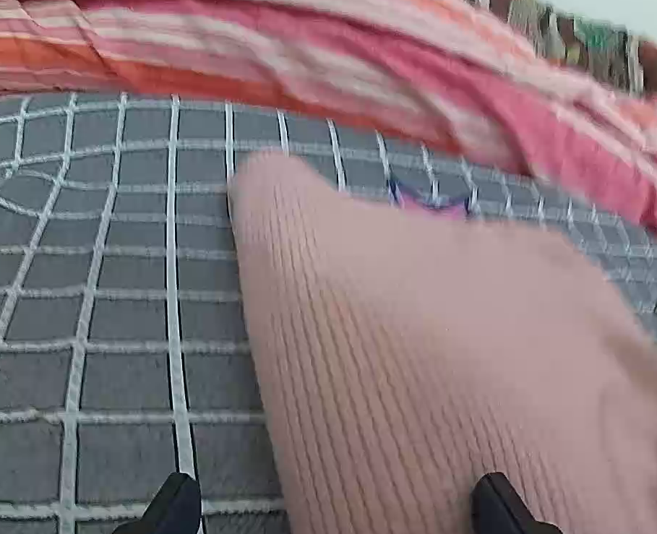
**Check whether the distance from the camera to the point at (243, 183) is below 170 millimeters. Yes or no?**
No

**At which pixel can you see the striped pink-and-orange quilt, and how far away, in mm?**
(198, 29), 360 millimeters

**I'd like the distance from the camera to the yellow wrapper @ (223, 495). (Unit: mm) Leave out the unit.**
Yellow wrapper not found

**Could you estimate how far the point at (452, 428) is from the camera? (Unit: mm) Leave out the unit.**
125

